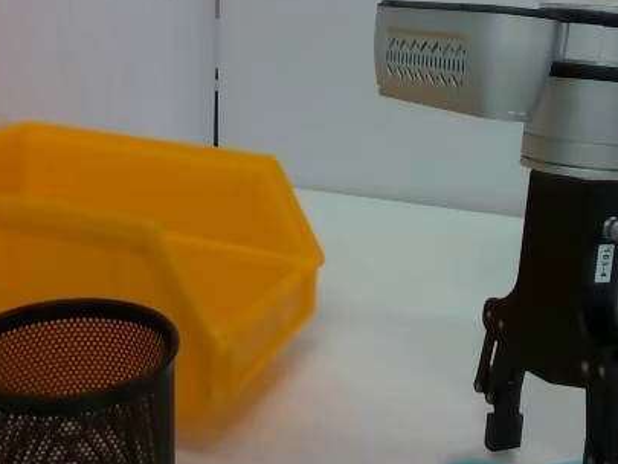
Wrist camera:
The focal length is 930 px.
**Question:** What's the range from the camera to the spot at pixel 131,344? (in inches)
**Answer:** 15.7

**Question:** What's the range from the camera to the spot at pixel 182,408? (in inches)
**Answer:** 18.7

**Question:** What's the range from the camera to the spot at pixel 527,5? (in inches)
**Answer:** 31.6

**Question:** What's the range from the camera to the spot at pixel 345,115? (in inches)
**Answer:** 35.1

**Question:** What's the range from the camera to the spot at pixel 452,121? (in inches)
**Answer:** 33.9

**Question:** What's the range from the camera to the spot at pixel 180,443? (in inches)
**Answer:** 19.3

